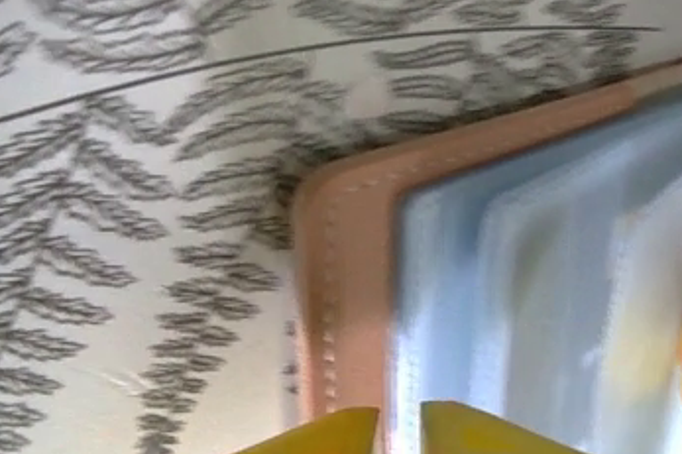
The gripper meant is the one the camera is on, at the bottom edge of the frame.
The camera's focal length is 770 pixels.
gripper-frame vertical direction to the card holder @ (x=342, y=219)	up
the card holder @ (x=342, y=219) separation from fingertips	2.8 cm
